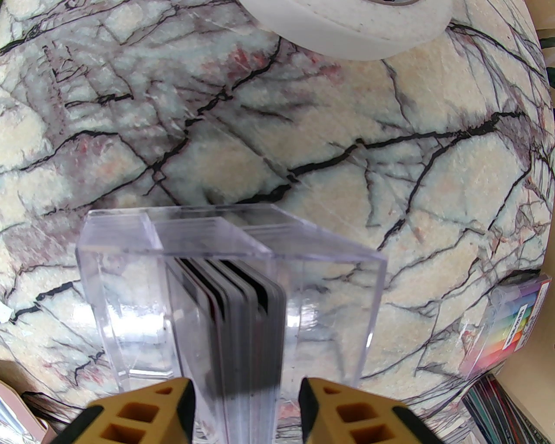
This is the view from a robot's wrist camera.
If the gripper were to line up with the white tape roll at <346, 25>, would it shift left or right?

right

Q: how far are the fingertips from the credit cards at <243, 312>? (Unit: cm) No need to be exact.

3

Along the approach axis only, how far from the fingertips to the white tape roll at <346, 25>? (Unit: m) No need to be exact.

0.05

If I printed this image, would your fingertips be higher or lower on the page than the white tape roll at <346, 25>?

lower

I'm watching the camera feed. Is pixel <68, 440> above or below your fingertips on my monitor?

below

